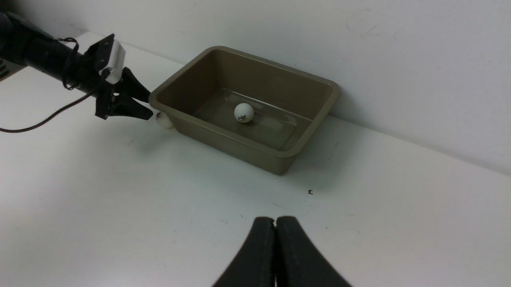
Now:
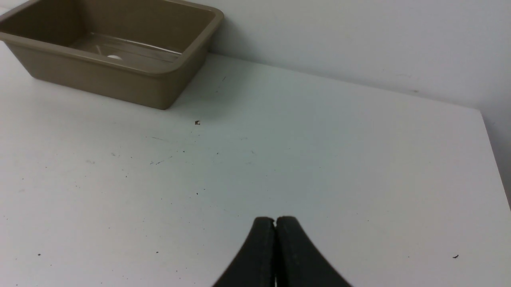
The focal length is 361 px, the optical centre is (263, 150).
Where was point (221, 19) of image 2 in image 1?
[338, 95]
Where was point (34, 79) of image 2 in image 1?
[181, 134]
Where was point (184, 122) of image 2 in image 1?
[299, 191]
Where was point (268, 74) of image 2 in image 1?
[378, 142]
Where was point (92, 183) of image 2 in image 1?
[224, 243]
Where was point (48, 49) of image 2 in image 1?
[199, 125]
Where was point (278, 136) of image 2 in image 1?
[383, 215]
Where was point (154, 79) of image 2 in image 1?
[279, 158]
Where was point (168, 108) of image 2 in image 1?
[285, 174]
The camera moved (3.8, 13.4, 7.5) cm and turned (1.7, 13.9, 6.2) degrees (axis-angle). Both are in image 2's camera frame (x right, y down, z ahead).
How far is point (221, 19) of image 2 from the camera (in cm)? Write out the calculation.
In image 1: (338, 95)
Lens distortion: small
Corrected for the turn = (338, 95) rotated by (-1.7, -13.9, -6.2) degrees = (244, 104)
Parallax in y = 104 - 19 = 85 px
Pixels from centre = 104 - 150 = -46 px
Depth = (focal length * move down - pixels from centre * move ahead) / parallax = (361 * 13.4 - (-46) * 7.5) / 85 = (4837.4 - (-345)) / 85 = 5182.4 / 85 = 61.0 cm
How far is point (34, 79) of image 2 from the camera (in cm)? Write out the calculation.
In image 1: (181, 134)
Lens distortion: small
Corrected for the turn = (181, 134) rotated by (-1.7, -13.9, -6.2) degrees = (81, 159)
Parallax in y = 159 - 79 = 80 px
Pixels from centre = 159 - 150 = 9 px
Depth = (focal length * move down - pixels from centre * move ahead) / parallax = (361 * 13.4 - 9 * 7.5) / 80 = (4837.4 - 67.5) / 80 = 4769.9 / 80 = 59.6 cm
